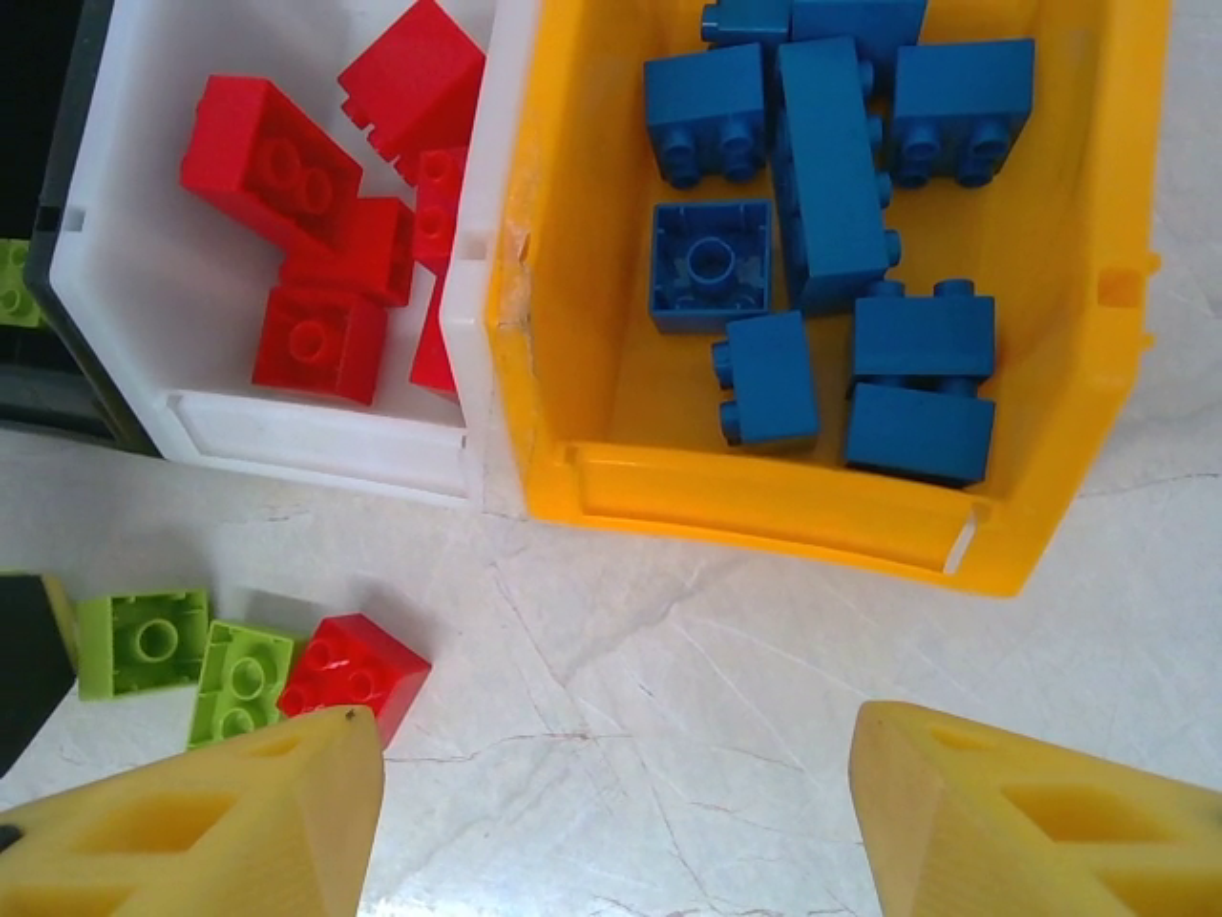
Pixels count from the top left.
Q1. Need depth of the blue lego seen at column 965, row 96 from the camera. [mm]
A1. Approx. 181 millimeters

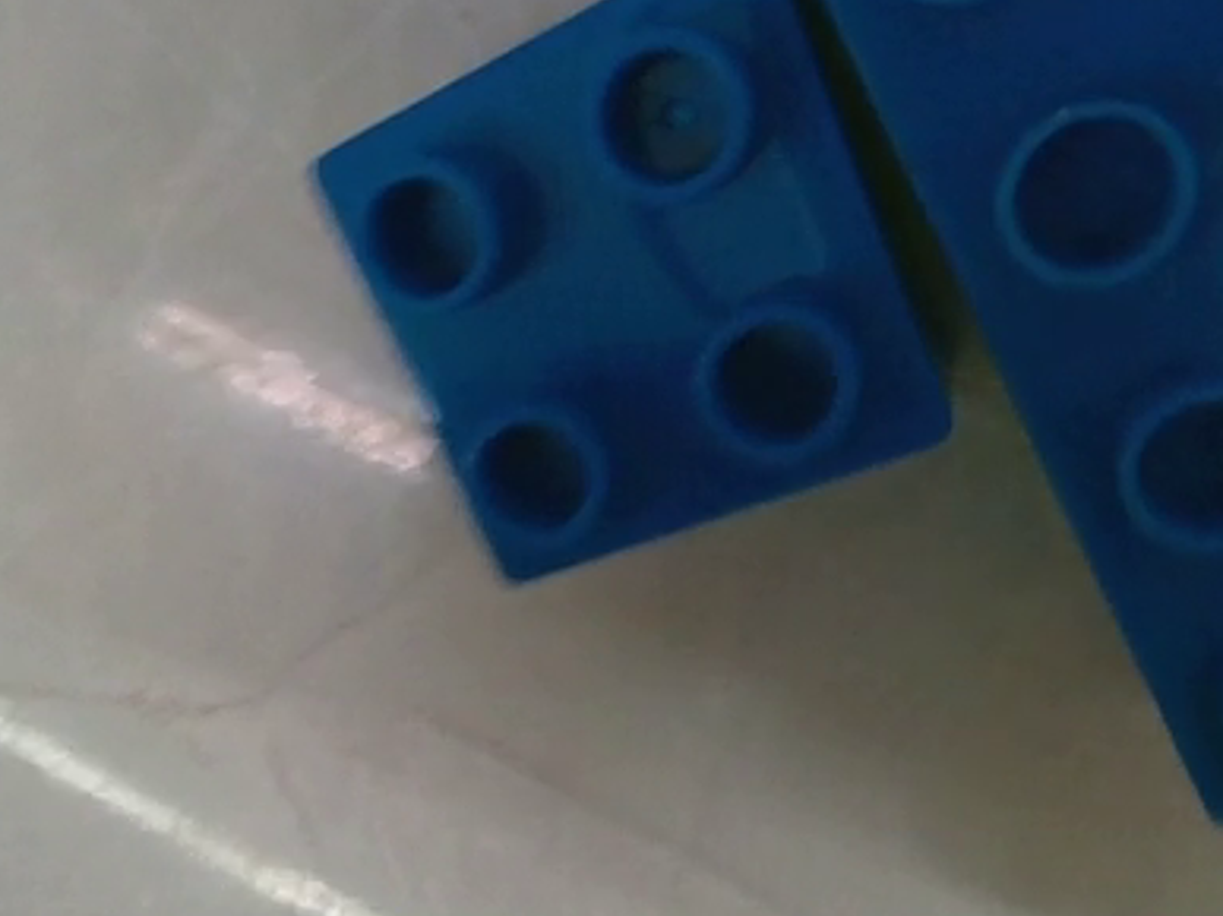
Q2. Need depth of the blue lego seen at column 620, row 254 from the camera. [mm]
A2. Approx. 74 millimeters

